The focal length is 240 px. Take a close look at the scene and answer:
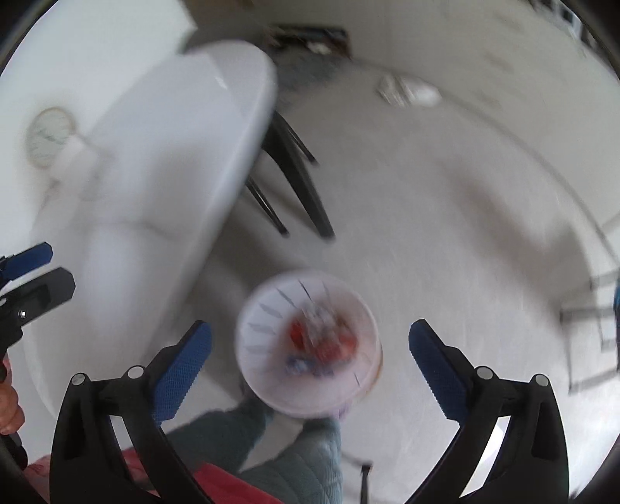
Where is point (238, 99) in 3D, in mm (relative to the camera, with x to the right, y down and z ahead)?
(-112, -246, 305)

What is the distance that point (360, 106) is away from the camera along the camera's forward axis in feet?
4.127

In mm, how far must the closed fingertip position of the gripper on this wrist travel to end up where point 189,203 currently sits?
204

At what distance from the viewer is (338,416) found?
71.4 cm

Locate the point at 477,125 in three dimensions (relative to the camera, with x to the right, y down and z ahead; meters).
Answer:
(1.053, -0.814, 1.055)

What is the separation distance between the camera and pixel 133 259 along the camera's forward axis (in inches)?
9.35

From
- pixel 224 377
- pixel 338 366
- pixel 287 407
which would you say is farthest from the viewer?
pixel 224 377

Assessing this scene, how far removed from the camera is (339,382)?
1.499 ft

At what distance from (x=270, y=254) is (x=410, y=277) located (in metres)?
0.593

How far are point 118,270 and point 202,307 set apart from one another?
2.750 ft

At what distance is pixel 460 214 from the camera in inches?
36.20

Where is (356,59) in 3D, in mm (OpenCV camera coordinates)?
(392, -1637, 1474)

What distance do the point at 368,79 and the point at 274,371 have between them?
1835 mm

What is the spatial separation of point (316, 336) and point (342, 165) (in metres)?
0.868

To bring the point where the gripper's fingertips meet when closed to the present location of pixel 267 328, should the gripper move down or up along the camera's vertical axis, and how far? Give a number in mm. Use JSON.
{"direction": "down", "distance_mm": 118}

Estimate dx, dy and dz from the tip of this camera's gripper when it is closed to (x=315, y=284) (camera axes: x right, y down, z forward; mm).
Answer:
(10, 19, 328)

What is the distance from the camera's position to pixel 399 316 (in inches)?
33.14

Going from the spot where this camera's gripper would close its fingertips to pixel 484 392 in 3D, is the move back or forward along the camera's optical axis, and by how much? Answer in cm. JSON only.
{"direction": "back", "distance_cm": 7.6}

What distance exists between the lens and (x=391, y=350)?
0.807 metres

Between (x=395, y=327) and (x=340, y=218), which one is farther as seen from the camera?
(x=340, y=218)

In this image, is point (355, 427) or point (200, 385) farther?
point (200, 385)

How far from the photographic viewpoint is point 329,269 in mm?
958

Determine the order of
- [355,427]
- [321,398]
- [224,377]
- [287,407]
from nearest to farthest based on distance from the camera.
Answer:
[287,407], [321,398], [355,427], [224,377]

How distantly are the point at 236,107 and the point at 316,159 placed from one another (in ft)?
3.029

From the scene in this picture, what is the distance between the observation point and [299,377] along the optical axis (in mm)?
506

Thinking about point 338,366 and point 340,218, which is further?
point 340,218

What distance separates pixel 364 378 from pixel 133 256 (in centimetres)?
39.4
